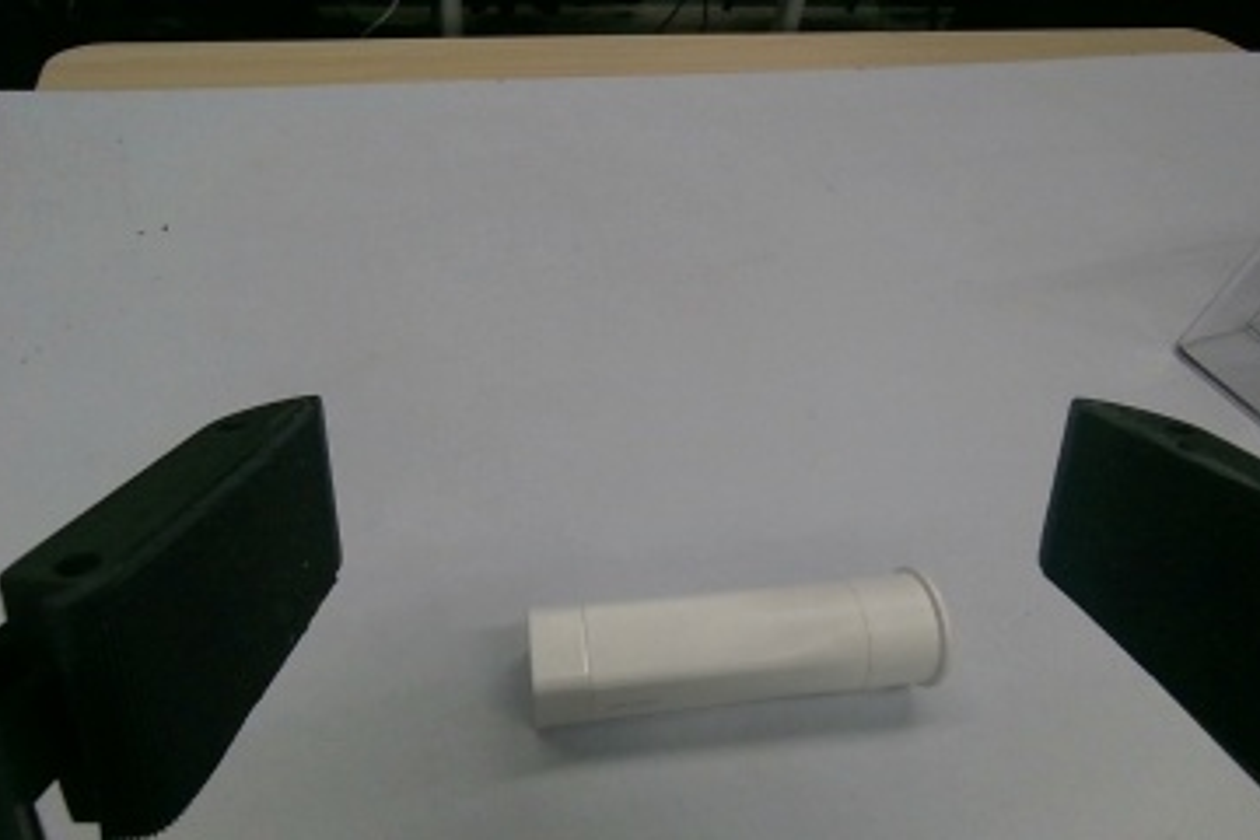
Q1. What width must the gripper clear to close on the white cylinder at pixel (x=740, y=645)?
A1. 22 mm

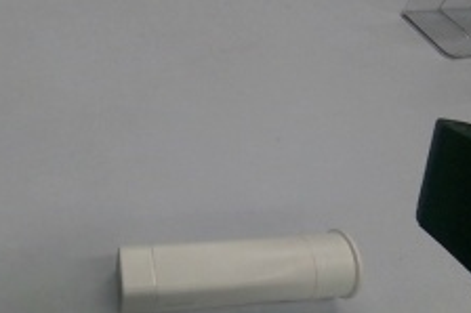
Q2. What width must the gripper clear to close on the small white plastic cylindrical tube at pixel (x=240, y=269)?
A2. 23 mm

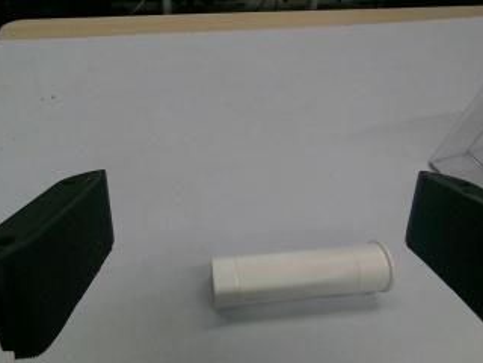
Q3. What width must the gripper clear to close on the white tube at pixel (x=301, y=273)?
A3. 23 mm

